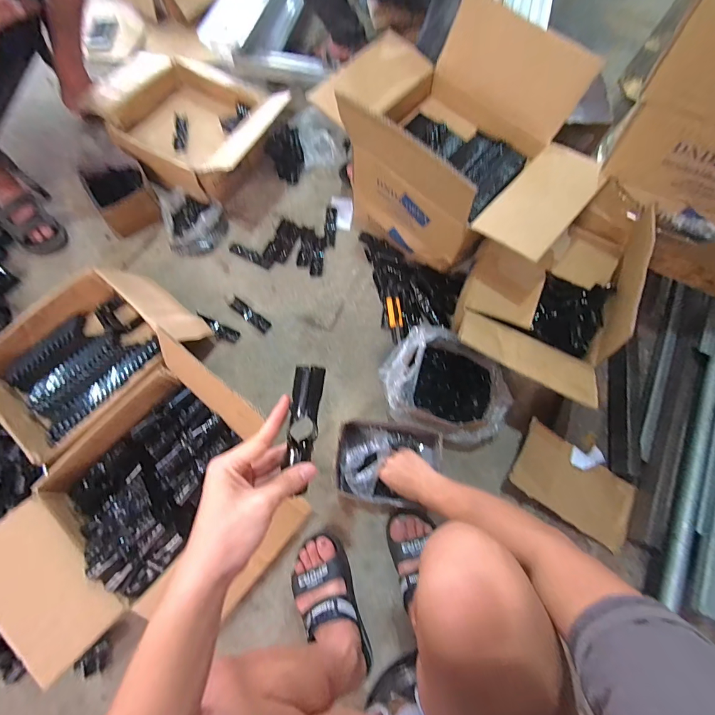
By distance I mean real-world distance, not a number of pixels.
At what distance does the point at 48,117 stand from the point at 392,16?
1.073 meters

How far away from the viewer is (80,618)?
0.571 metres

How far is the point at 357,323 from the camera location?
89.0 centimetres

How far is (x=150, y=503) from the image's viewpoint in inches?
24.42

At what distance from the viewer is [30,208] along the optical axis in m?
0.952

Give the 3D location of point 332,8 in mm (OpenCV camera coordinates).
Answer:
(-70, -985, 1005)

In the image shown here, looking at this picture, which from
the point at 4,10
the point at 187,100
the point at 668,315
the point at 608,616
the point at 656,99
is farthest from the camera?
the point at 187,100

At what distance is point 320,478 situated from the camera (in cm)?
78.8

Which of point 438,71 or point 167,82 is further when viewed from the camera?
point 167,82

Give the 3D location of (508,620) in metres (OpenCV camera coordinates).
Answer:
(0.133, 0.232, 0.314)

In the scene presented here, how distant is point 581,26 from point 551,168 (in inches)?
39.99

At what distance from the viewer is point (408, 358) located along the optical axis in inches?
28.73

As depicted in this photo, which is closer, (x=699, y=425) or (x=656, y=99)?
(x=656, y=99)

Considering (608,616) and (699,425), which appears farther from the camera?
(699,425)

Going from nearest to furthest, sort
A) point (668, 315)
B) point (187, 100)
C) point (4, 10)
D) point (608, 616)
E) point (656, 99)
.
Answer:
point (608, 616) → point (656, 99) → point (4, 10) → point (668, 315) → point (187, 100)

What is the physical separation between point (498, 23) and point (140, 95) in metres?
0.932

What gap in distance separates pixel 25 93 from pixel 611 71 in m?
1.702

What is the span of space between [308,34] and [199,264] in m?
0.924

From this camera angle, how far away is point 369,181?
781 mm

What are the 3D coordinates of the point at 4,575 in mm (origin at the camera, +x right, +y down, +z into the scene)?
(-571, 352, 576)

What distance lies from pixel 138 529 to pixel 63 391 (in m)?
0.394

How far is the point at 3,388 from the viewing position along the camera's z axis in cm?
75.8

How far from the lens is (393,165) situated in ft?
2.203
